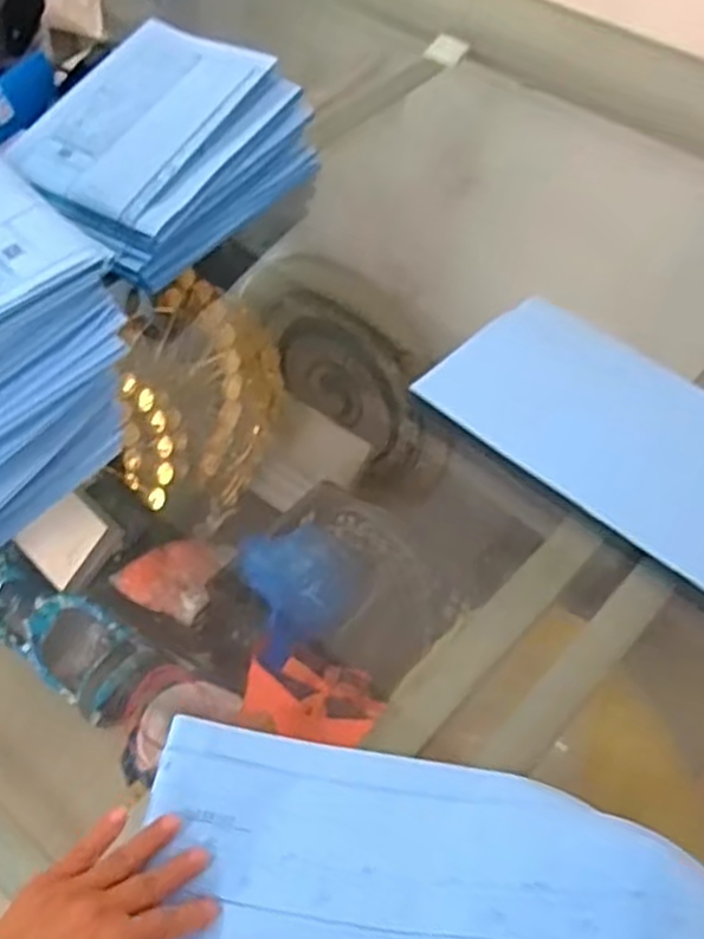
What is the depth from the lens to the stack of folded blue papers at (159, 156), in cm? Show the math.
Edges: (82, 231), (275, 58)
True span across the view ≈ 29.8 cm
Apparent span = √((275 − 82)² + (231 − 58)²) = 259 px
Focal length ≈ 870 px
Distance = focal length × true span ÷ apparent span = 870 × 29.8 ÷ 259 = 100.1 cm
